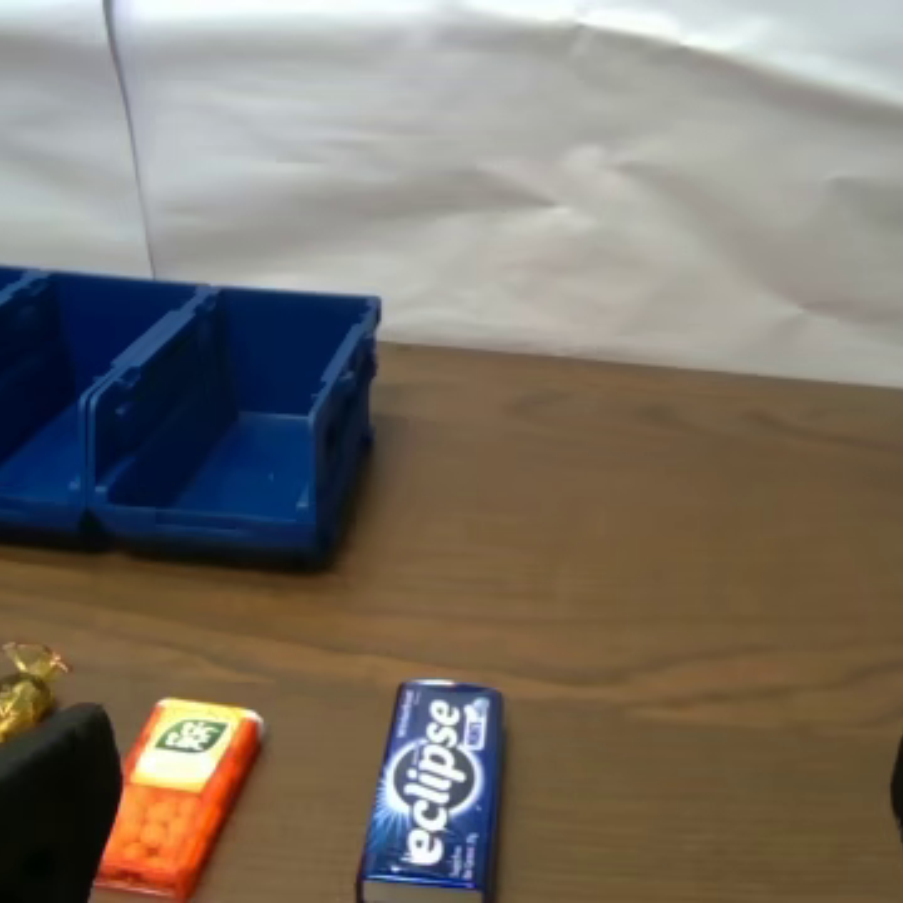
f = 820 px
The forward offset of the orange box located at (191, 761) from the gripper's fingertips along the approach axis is 12 centimeters.
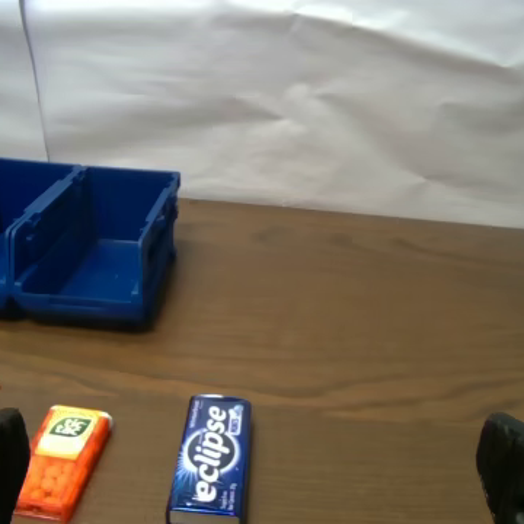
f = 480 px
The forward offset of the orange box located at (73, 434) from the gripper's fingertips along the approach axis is 12 centimeters.
